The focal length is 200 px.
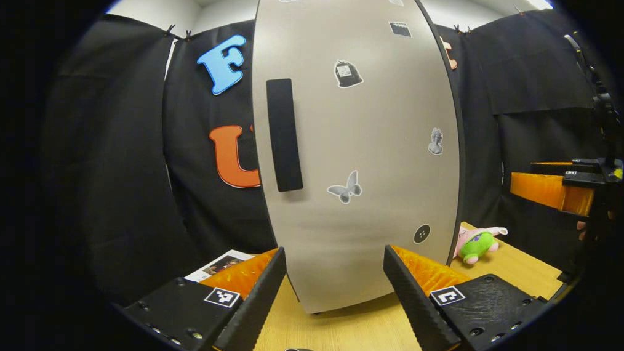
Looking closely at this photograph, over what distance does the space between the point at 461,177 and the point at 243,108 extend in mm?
810

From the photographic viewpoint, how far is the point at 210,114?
0.752 m

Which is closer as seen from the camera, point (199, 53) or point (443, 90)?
point (443, 90)

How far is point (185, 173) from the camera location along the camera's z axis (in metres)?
0.770

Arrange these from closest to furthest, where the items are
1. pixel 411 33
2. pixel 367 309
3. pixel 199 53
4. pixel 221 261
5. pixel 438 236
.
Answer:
pixel 411 33 → pixel 438 236 → pixel 367 309 → pixel 221 261 → pixel 199 53

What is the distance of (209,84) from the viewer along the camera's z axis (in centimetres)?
73.5

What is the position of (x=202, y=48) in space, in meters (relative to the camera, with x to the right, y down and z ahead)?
(-0.608, -0.722, 0.699)

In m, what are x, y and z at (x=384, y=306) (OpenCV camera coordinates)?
(0.183, 0.425, 0.410)

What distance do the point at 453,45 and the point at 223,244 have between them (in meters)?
1.749

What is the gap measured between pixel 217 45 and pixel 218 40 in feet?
0.123

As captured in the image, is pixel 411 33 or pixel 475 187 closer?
pixel 411 33

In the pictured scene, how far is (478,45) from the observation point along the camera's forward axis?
0.557 meters

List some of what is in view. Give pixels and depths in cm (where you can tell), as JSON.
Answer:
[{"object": "cabinet door", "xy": [372, 125]}, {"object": "black handle", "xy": [284, 135]}, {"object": "wooden table", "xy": [372, 335]}, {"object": "printed card", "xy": [221, 263], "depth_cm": 54.9}]

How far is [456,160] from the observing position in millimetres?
289

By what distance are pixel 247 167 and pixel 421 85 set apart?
69.8cm

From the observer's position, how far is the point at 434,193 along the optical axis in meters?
0.290

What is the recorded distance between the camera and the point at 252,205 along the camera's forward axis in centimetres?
79.9

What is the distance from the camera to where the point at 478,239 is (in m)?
0.432
